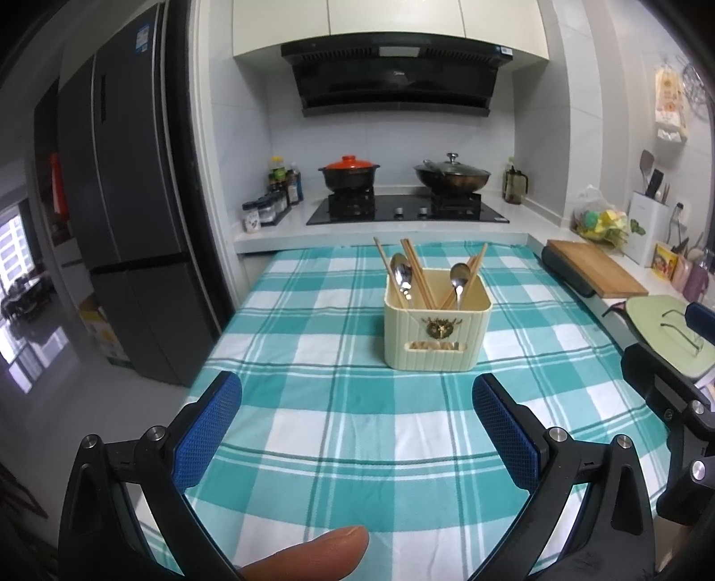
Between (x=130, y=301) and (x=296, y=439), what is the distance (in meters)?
1.187

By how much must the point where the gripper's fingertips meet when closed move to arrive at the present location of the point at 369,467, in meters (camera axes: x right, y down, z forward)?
(0.019, 0.178, 0.165)

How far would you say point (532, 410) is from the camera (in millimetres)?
328

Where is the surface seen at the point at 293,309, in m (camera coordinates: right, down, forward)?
(-0.135, 0.030, 0.602)

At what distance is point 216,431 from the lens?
8.3 centimetres

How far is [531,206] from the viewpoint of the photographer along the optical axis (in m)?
1.042

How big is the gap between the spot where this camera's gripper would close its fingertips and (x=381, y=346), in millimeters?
362

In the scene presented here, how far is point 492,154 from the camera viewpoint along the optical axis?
45.01 inches

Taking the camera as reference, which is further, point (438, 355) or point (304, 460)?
point (438, 355)

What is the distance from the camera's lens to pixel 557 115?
0.682m

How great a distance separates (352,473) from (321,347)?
24.5cm

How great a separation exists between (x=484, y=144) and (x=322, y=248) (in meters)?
0.999

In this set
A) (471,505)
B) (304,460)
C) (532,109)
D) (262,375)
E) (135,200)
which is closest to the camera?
(471,505)

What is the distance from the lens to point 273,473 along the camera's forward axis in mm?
289

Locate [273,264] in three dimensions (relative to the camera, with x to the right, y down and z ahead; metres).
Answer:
(-0.246, -0.094, 0.806)

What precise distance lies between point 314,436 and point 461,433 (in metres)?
0.200

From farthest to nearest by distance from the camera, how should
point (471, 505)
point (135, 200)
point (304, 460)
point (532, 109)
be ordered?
1. point (532, 109)
2. point (135, 200)
3. point (304, 460)
4. point (471, 505)

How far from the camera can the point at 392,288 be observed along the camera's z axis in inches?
17.43

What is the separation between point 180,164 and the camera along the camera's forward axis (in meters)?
0.662

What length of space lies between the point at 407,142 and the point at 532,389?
120.1 cm

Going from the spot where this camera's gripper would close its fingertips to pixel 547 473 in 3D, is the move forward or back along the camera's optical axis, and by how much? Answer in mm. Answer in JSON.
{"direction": "back", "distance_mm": 82}

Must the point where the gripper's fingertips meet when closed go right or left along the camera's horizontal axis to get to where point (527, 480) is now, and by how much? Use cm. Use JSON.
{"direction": "right", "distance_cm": 5.3}

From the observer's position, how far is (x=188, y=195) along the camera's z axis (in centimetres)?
71.8

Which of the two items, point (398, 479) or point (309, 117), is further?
point (309, 117)

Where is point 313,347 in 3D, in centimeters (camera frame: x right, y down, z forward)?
(-7.5, 9.4, 49.4)

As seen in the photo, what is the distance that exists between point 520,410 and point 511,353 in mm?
430

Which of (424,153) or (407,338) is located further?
(424,153)
